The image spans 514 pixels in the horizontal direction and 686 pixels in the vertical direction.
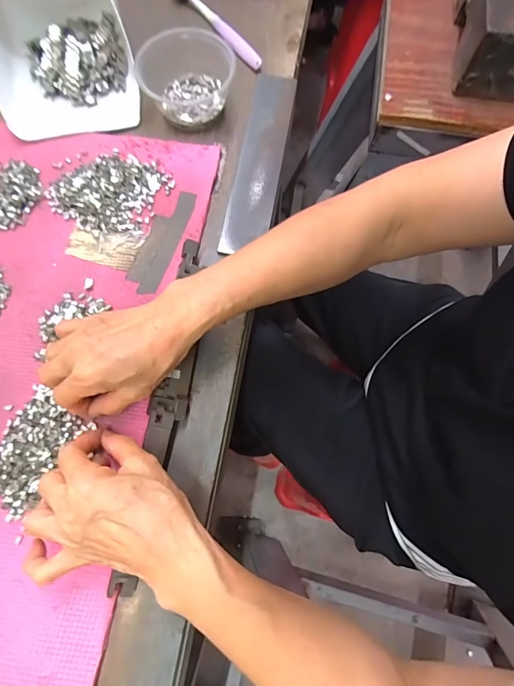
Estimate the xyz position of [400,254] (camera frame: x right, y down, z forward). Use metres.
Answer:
(0.134, -0.083, 0.335)

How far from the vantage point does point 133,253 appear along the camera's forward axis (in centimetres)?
37.2

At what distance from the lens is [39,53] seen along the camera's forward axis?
43.1 centimetres

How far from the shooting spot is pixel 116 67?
432 millimetres

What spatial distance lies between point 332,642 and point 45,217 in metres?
0.457

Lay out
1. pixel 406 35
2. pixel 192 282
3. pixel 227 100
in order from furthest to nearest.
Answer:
pixel 406 35
pixel 227 100
pixel 192 282

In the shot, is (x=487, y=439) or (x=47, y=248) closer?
(x=487, y=439)

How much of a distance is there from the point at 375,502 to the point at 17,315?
16.91 inches

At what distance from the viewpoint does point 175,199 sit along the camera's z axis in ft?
1.276

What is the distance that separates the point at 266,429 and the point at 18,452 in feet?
0.828

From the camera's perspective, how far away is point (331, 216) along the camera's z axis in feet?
0.984

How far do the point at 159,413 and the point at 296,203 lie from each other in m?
0.908

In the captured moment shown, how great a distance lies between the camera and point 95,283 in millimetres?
362

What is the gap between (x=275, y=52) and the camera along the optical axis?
459 millimetres

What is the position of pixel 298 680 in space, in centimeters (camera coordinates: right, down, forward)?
(2.6, 21.4, 22.8)

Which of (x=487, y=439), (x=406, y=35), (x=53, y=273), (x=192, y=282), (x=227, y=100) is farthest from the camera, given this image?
(x=406, y=35)

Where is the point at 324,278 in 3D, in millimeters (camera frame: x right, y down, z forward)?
(61, -58, 324)

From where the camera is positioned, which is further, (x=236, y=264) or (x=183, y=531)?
(x=236, y=264)

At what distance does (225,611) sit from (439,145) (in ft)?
1.958

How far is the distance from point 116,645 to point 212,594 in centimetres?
12.8

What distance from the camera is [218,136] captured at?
1.405 feet

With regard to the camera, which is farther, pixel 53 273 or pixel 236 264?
pixel 53 273

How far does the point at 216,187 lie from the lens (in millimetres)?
404
